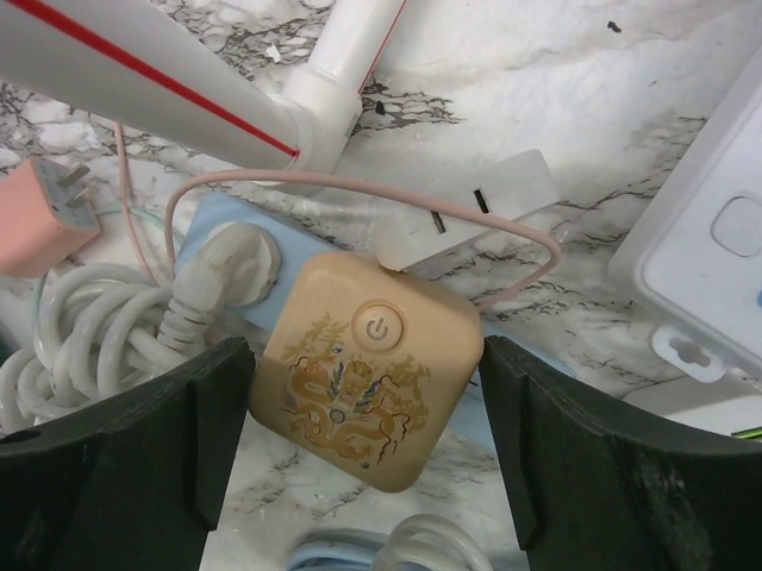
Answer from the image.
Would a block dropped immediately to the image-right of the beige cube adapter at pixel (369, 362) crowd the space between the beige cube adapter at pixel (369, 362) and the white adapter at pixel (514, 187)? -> Yes
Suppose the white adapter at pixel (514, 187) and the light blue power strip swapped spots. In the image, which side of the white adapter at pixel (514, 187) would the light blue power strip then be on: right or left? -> Right
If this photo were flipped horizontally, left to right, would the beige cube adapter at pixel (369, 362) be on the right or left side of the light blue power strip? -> Left
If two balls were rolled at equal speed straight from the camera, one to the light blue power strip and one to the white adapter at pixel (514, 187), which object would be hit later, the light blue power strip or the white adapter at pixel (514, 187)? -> The light blue power strip
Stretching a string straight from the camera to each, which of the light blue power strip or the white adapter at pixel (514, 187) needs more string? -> The light blue power strip
